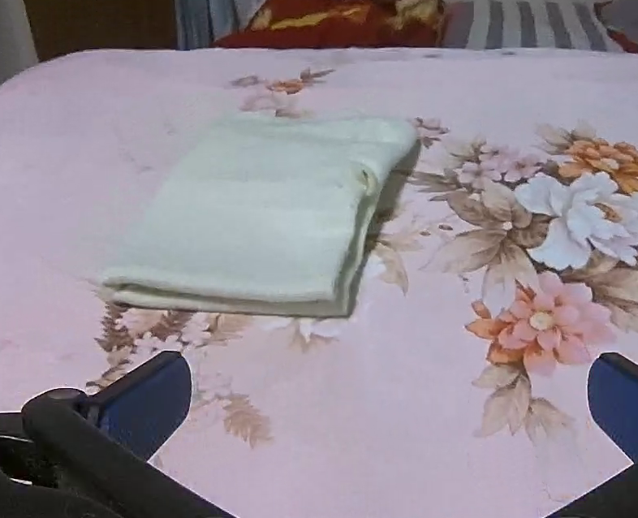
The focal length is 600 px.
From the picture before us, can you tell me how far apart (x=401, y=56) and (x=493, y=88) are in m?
0.176

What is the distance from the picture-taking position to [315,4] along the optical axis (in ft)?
5.676

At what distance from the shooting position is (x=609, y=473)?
270mm

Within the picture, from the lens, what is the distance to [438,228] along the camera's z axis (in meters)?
0.464

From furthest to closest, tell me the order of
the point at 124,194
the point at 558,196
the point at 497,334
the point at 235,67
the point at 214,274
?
the point at 235,67
the point at 124,194
the point at 558,196
the point at 214,274
the point at 497,334

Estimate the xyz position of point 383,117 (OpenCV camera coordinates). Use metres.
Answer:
(0.062, -0.139, 0.580)

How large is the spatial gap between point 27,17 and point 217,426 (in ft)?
9.189

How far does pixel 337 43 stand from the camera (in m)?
1.464

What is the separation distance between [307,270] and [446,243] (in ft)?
0.366

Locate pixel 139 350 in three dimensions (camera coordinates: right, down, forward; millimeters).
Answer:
(-123, 63, 397)

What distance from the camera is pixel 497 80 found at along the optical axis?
683 mm

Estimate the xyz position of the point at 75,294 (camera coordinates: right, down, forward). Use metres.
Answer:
(-0.194, 0.030, 0.455)

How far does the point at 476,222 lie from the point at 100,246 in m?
0.318

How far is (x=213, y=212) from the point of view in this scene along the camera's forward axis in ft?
1.548

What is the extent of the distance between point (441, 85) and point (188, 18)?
1.736 m

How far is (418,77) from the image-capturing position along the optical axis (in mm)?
709

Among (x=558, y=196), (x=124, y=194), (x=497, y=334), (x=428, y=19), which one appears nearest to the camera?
(x=497, y=334)

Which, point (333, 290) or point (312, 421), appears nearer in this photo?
point (312, 421)

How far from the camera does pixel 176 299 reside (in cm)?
42.4

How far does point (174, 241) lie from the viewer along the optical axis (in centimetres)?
45.0

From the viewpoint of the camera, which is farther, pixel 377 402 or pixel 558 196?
pixel 558 196

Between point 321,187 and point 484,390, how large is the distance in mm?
213

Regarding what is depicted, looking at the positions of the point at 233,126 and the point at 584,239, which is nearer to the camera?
the point at 584,239
